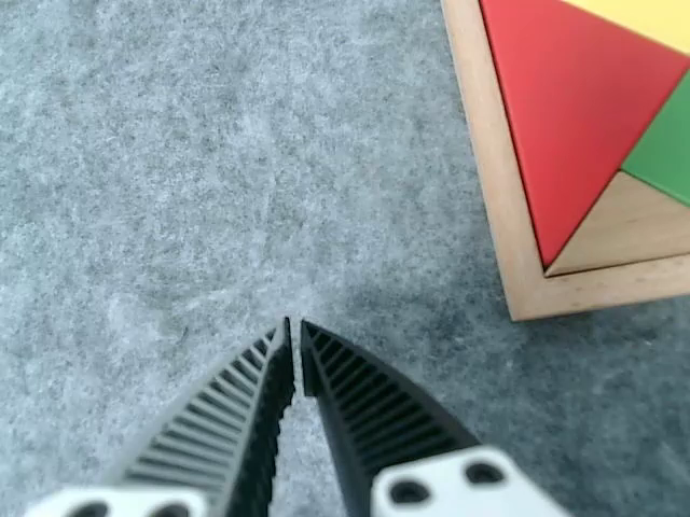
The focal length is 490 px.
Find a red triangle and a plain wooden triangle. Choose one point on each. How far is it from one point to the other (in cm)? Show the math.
Red triangle: pixel (585, 83), depth ~ 13.0 cm
Plain wooden triangle: pixel (636, 223), depth ~ 12.2 cm
Gap across the image ~ 3.9 cm
Depth gap = 13.0 - 12.2 = 0.8 cm
Distance = sqrt(gap across the image**2 + depth gap**2) = sqrt(3.9**2 + 0.8**2) = 4.0 cm
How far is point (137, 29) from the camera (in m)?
0.18
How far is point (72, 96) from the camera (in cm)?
18.6
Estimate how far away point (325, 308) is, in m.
0.15
